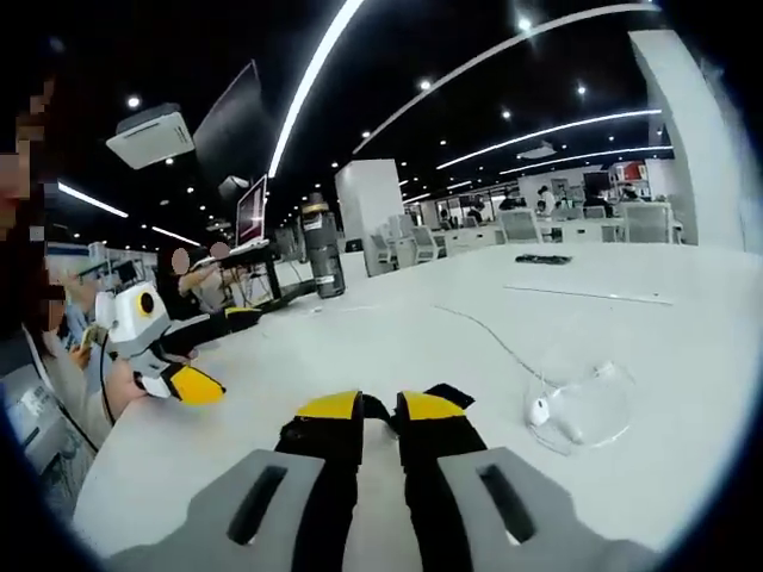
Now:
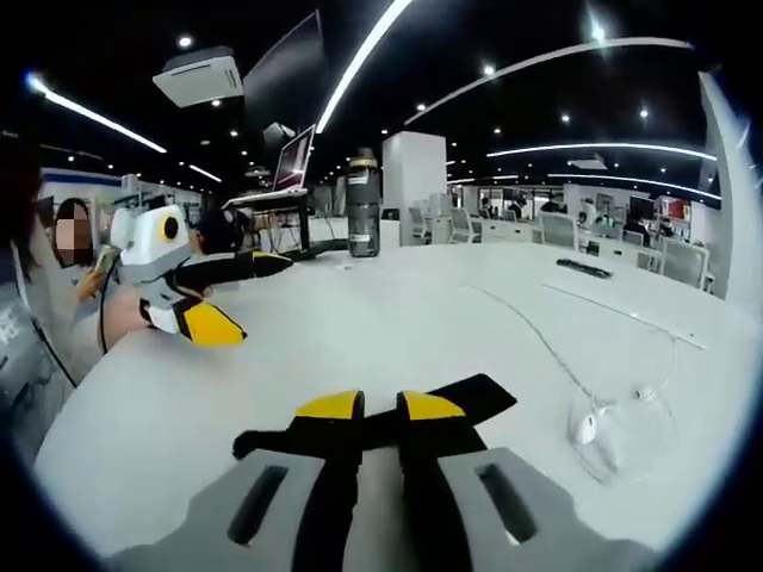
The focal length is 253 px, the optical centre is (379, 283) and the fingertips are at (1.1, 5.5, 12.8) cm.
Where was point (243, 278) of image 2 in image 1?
[222, 335]
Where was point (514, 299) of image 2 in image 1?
[472, 309]
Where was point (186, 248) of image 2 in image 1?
[164, 318]
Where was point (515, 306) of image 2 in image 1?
[473, 316]
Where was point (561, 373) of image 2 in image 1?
[516, 366]
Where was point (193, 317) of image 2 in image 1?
[179, 381]
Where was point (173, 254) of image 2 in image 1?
[154, 326]
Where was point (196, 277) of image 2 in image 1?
[179, 342]
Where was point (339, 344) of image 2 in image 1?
[320, 381]
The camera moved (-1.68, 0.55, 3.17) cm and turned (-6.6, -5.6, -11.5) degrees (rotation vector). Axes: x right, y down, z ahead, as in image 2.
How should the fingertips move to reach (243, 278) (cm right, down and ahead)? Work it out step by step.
Match in image 1: (222, 335)
Lens distortion: too large to triangulate
Depth by eye ≈ 24.3 cm
Right of the camera ≈ -14.5 cm
Down from the camera ≈ -0.6 cm
From the fingertips = (right, down, depth) − fingertips = (-14.5, -0.6, 24.3) − (1.1, 5.5, 12.8) = (-15.6, -6.1, 11.5) cm
Would closing now pinch that exact spot? no
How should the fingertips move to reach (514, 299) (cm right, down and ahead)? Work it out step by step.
Match in image 1: (472, 309)
Lens distortion: too large to triangulate
Depth by eye ≈ 29.1 cm
Right of the camera ≈ 17.4 cm
Down from the camera ≈ 2.1 cm
From the fingertips = (right, down, depth) − fingertips = (17.4, 2.1, 29.1) − (1.1, 5.5, 12.8) = (16.3, -3.4, 16.3) cm
Would closing now pinch that exact spot? no
